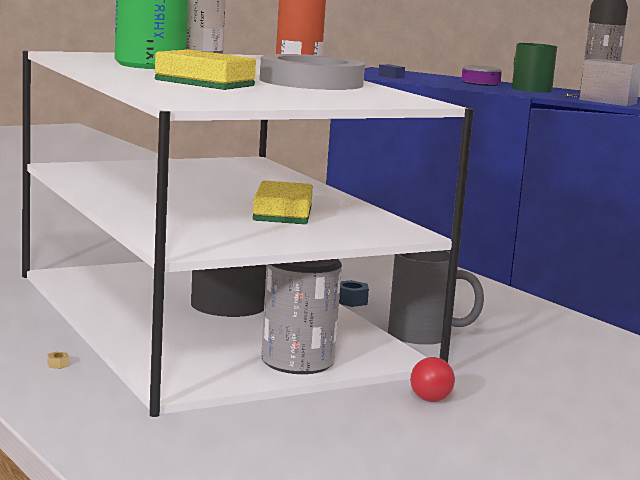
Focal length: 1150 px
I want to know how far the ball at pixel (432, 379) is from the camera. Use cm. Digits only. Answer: 108.1
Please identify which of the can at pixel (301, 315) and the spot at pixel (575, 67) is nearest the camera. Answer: can at pixel (301, 315)
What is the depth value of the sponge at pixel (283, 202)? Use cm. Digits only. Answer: 116.2
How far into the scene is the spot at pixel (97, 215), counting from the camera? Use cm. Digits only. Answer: 114.5
